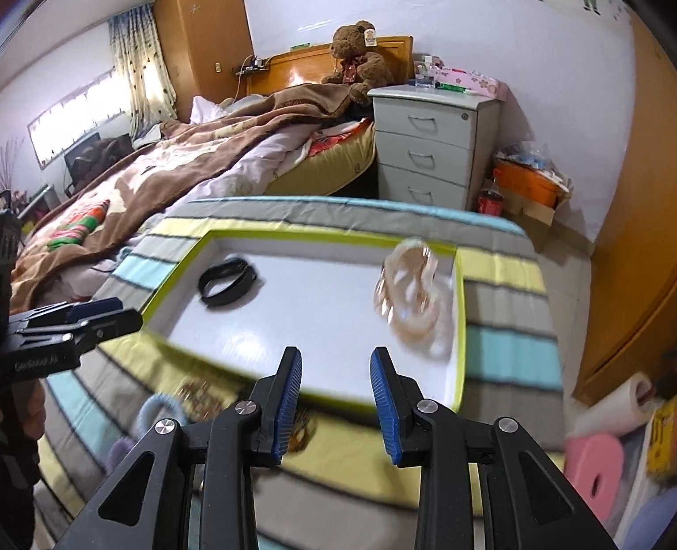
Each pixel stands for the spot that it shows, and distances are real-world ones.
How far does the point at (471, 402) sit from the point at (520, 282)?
Around 14.4 centimetres, point to point.
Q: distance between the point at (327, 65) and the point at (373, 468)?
Best guess: 178.8 centimetres.
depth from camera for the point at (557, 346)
Estimated at 17.9 centimetres.
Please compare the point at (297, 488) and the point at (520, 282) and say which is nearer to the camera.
the point at (297, 488)
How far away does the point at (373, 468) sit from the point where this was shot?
Close to 14.2 centimetres.
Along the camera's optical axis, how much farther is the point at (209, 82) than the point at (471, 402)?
by 138.4 centimetres
